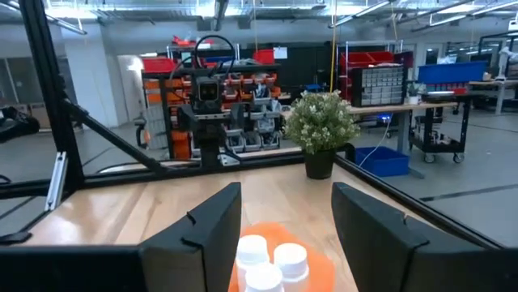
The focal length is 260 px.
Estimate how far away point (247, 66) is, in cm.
230.7
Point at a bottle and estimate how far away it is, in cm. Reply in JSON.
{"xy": [290, 254], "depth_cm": 28.4}
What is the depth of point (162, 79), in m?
2.45
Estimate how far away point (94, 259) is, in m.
0.04
